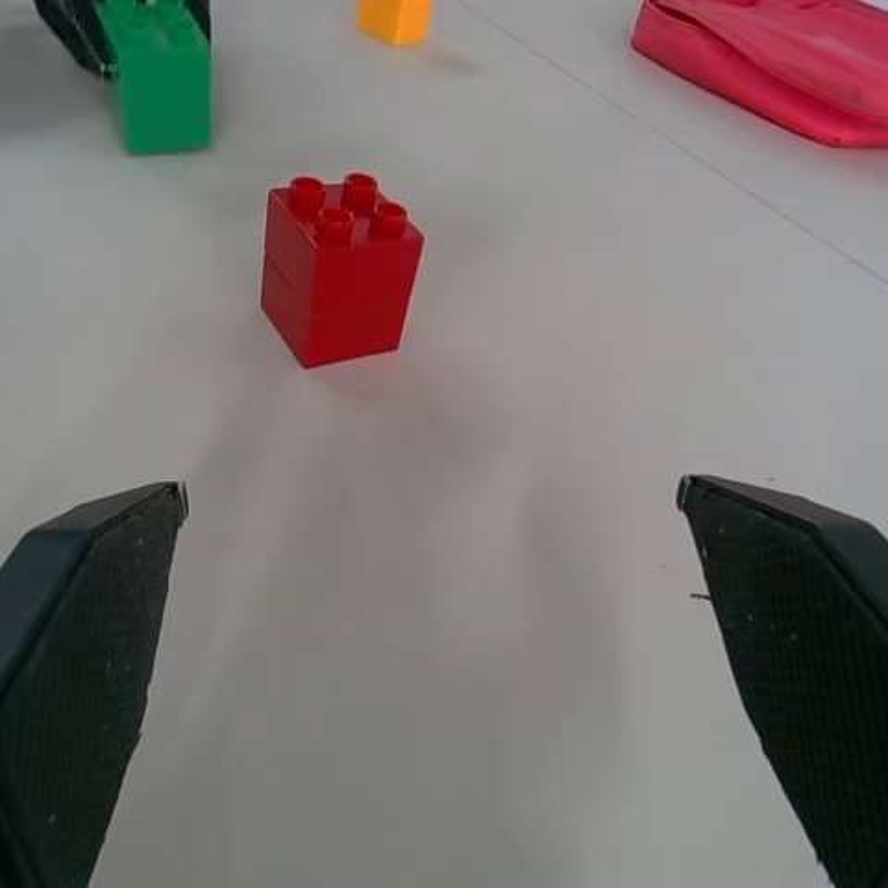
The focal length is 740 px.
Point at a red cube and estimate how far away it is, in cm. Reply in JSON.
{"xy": [343, 267], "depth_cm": 18.2}
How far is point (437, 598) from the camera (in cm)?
15.6
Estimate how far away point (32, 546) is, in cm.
7.2
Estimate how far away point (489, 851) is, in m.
0.120
